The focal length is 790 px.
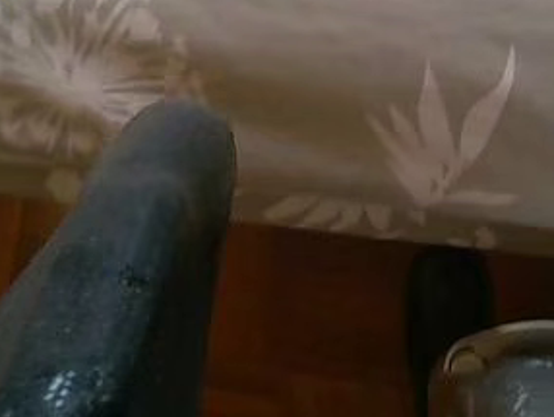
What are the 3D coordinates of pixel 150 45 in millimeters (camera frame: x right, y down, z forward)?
(-43, -55, 260)

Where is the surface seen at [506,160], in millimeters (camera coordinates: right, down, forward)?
(77, -16, 256)

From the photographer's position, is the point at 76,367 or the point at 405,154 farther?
the point at 405,154

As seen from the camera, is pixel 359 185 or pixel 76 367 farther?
pixel 359 185

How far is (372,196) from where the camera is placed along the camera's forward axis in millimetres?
283

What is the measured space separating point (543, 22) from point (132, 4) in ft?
0.44

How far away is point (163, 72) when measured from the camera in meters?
0.26

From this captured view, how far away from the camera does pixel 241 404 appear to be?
2.419 feet

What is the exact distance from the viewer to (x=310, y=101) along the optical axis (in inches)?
10.15

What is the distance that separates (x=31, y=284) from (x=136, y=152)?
0.02 metres

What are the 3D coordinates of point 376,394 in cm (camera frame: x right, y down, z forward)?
(8.9, 16.4, 71.4)

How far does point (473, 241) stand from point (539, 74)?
0.252ft

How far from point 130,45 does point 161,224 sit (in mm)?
201

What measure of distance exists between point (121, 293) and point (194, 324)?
1.9cm

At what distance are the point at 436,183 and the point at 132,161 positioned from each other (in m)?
0.20

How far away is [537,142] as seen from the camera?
249 millimetres

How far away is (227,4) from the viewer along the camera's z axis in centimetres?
25.0

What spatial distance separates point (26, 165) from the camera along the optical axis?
1.010ft

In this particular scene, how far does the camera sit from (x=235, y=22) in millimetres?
251

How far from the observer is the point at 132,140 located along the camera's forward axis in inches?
3.50
